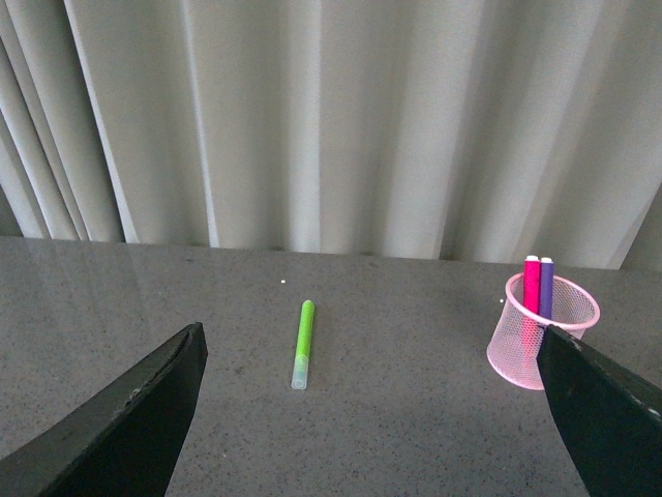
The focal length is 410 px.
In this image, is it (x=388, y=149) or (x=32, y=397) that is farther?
(x=388, y=149)

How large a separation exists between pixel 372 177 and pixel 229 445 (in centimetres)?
41.1

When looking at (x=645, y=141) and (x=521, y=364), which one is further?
(x=645, y=141)

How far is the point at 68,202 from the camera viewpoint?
2.056 feet

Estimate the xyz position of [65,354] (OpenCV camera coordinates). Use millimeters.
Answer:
(-295, 111, 455)

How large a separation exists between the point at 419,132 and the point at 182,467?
47.4cm

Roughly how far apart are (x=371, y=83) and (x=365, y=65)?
25 mm

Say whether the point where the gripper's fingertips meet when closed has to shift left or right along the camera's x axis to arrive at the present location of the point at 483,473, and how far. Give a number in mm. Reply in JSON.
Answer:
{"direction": "right", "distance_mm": 124}

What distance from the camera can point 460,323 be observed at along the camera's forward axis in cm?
53.0

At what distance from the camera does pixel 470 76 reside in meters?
0.505

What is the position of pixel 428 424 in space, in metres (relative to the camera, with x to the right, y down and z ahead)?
(0.095, 0.164, 0.398)

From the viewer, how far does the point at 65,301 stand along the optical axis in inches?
21.08

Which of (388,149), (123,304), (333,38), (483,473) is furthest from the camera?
(388,149)

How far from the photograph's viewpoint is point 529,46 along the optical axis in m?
0.512

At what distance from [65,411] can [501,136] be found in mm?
620

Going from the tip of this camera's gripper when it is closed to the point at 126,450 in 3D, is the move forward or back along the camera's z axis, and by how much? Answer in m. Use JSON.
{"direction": "back", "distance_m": 0.033}

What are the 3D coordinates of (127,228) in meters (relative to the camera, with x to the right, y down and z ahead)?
(-0.321, -0.042, 0.649)

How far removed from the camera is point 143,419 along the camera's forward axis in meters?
0.073

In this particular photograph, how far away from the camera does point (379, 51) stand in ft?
1.688

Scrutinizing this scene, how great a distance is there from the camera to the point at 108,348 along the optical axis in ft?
1.526

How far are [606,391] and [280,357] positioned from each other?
0.411 m

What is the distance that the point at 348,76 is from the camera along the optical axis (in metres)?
0.518

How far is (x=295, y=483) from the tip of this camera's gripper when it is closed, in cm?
29.7

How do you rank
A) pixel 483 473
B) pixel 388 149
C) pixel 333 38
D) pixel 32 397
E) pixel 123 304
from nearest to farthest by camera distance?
pixel 483 473 < pixel 32 397 < pixel 333 38 < pixel 123 304 < pixel 388 149

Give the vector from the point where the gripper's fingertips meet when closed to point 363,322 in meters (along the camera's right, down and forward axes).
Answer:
(0.033, 0.064, 0.422)

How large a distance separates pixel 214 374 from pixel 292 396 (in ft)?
0.290

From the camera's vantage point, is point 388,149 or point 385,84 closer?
point 385,84
